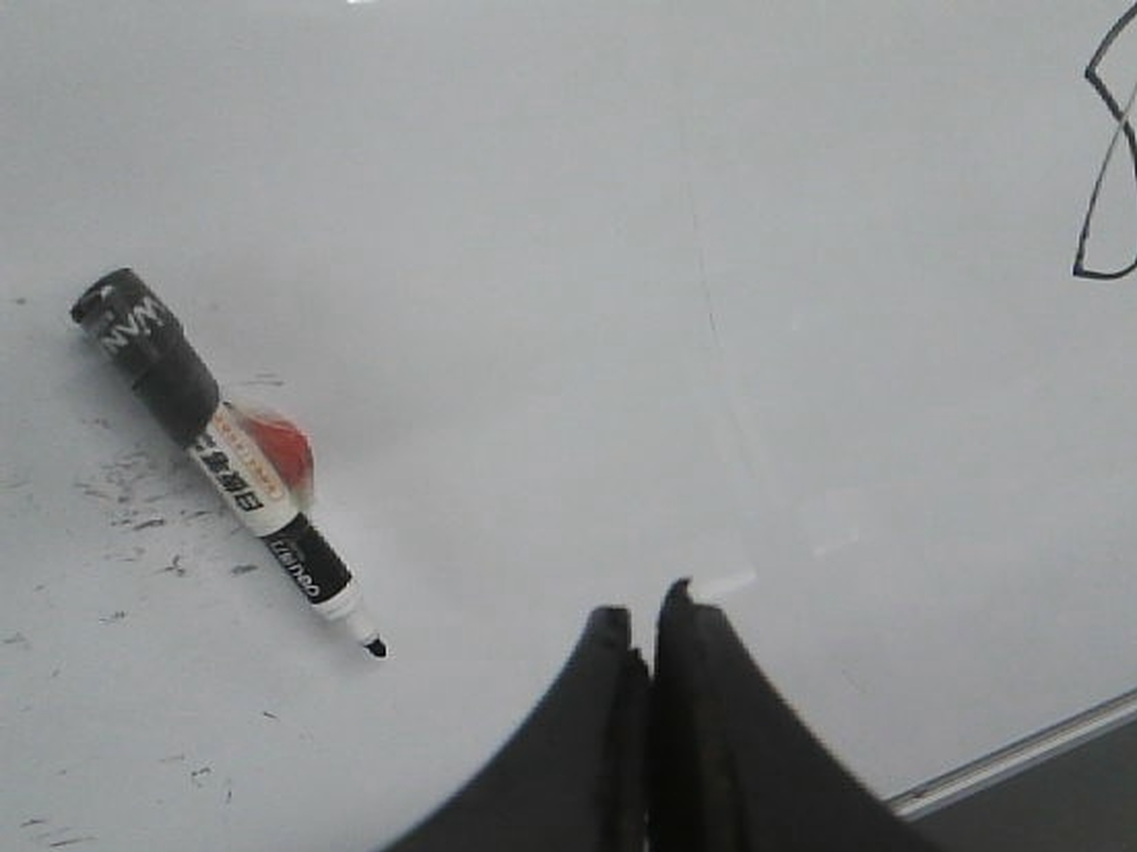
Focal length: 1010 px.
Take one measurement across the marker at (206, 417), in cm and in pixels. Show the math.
True size ≈ 12.3 cm
Opposite edges: (95, 282), (364, 609)
Size in pixels = √((364 - 95)² + (609 - 282)²) = 423 px
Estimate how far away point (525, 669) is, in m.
0.375
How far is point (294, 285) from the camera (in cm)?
30.0
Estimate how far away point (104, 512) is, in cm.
30.6
